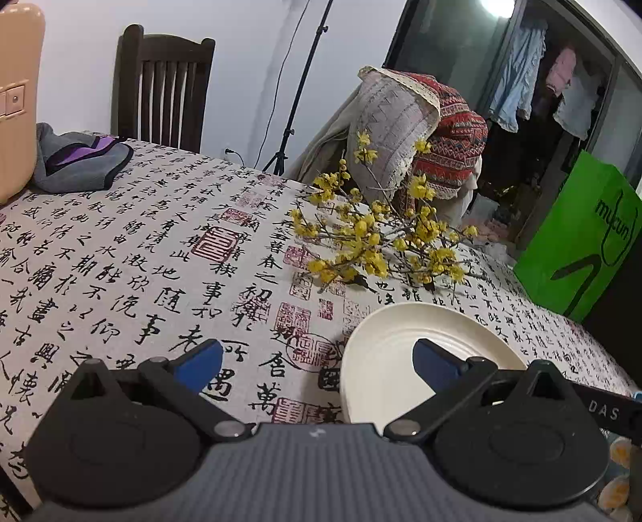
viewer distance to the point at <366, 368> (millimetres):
209
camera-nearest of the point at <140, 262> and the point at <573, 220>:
point at <140, 262>
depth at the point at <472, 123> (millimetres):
802
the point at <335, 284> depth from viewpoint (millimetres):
284
